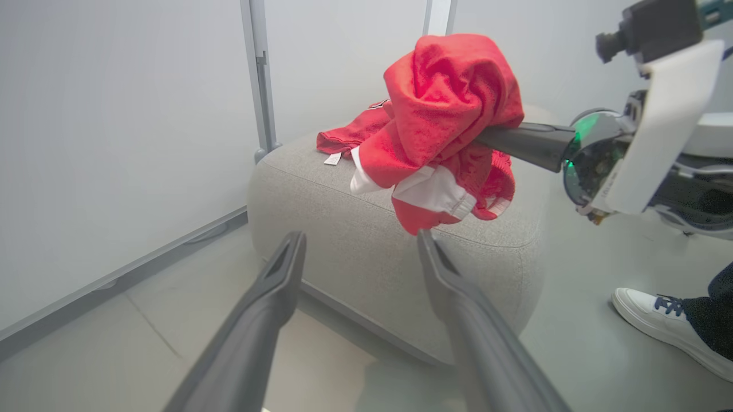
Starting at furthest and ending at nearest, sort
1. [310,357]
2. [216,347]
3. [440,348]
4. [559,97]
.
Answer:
1. [559,97]
2. [310,357]
3. [440,348]
4. [216,347]

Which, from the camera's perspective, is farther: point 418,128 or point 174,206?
point 174,206

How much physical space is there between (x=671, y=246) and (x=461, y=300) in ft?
4.614

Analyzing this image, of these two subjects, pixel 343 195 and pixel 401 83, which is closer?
pixel 401 83

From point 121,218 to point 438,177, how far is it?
2.349ft

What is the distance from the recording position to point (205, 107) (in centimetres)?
67.5

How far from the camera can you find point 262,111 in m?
0.824

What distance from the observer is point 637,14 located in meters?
0.141

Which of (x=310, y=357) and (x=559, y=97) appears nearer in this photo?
(x=310, y=357)

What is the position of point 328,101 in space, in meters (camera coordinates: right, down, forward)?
(-0.152, -0.448, 1.059)

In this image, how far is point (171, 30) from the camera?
0.553 m

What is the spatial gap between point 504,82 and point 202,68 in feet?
2.346

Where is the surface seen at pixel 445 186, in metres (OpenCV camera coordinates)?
(0.058, -0.025, 0.213)

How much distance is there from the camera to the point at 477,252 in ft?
1.204

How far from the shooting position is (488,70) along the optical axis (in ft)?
0.554

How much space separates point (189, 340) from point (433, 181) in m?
0.631

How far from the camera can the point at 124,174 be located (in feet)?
1.882

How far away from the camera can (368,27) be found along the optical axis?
108.9cm

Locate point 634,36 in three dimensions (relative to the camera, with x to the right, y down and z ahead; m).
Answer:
(0.148, -0.102, 0.146)

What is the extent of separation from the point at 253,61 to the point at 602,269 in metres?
1.187

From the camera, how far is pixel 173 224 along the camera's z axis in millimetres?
709

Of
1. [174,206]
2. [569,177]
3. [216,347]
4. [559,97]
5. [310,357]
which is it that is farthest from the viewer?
[559,97]

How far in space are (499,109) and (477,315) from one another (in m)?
0.162
